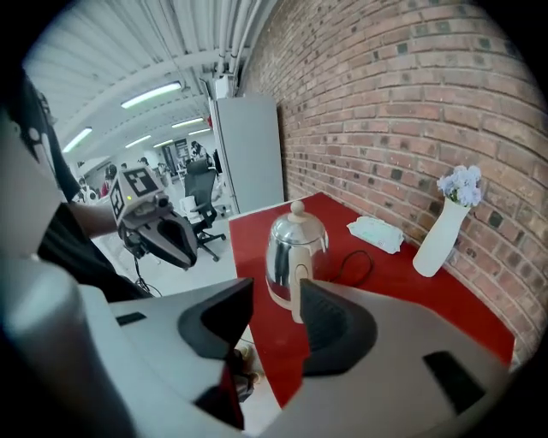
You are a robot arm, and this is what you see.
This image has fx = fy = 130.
Which is nearer in depth, the kettle seen at (293, 248) or the spot at (336, 124)? Tell me briefly.
The kettle seen at (293, 248), it seems.
Give me the depth of the spot at (295, 237). Round it. Tell me briefly.
Somewhere near 21 cm.
Is the spot at (332, 218) more distant from the camera than 40 cm?
yes
Between the spot at (205, 156) and the spot at (218, 125), which is further from where the shot was taken? Tell me briefly.
The spot at (205, 156) is further away.
